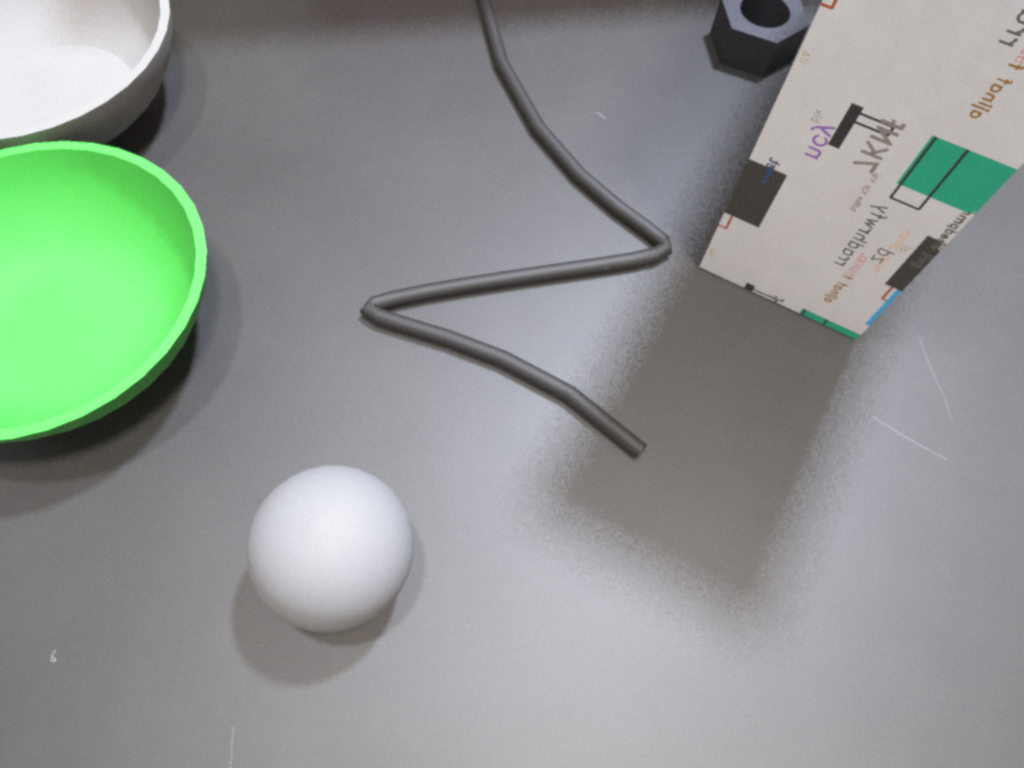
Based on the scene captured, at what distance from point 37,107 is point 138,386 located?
0.148 m

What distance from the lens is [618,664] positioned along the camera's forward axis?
0.673ft

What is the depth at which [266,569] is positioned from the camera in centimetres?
17.7

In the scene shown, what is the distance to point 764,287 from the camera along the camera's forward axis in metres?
0.254

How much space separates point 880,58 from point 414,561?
0.578 feet

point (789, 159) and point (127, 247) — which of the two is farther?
point (127, 247)

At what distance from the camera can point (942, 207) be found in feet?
0.638

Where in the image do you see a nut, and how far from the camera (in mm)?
(754, 41), 293 mm

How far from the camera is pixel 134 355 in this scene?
0.236 m

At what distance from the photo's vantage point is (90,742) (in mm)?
192

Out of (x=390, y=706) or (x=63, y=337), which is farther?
(x=63, y=337)

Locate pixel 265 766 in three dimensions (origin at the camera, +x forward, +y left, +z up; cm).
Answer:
(19.1, 6.4, -9.9)

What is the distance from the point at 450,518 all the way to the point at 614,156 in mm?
154

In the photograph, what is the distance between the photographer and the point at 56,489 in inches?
8.69

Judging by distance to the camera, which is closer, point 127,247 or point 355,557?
point 355,557

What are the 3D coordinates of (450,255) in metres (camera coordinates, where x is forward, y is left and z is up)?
(0.262, 0.022, 0.045)

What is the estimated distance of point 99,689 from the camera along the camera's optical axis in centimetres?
19.8

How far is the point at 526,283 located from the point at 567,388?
0.142ft
